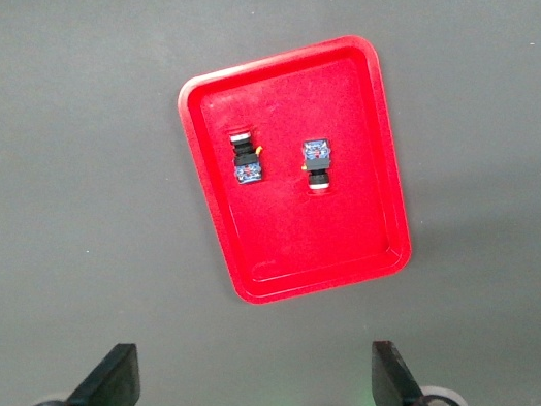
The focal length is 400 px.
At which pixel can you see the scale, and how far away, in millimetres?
scale not visible
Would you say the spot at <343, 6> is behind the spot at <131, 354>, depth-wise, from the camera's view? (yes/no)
yes
